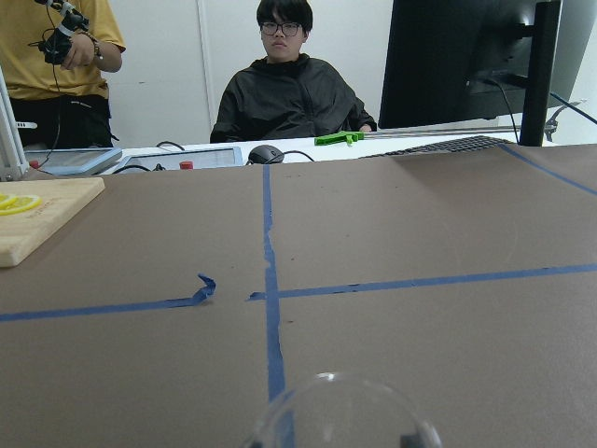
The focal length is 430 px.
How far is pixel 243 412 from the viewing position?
0.776ft

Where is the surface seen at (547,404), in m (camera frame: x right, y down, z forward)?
(0.134, 0.099, 0.233)

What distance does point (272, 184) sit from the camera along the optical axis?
61.2 centimetres

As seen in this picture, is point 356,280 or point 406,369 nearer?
point 406,369

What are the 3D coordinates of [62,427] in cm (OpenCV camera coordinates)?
(-12.7, 11.0, 23.0)

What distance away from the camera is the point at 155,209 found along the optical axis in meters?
0.537

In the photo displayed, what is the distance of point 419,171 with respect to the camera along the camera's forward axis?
0.643 m

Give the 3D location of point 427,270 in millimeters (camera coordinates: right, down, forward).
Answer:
(110, 41, 372)

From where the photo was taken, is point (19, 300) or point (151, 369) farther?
point (19, 300)

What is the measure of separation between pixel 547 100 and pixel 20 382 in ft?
2.830

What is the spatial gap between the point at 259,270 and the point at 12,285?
21.5 cm

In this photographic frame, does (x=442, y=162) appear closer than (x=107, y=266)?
No

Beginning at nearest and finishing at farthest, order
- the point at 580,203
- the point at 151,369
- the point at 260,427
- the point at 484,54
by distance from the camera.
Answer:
1. the point at 260,427
2. the point at 151,369
3. the point at 580,203
4. the point at 484,54

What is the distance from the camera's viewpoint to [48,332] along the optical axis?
309 millimetres

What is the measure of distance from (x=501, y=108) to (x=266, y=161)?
54.6 centimetres

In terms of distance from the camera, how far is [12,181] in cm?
65.1

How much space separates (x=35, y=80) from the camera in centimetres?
152.6

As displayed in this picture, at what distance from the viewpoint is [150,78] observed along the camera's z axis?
2.396 meters

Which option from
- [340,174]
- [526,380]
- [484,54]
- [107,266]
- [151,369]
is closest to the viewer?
[526,380]

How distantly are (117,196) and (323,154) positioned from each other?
68.6 cm

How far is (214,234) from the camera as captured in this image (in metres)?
0.458

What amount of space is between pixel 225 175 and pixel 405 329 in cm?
43.4

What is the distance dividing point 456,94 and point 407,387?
2.230 ft
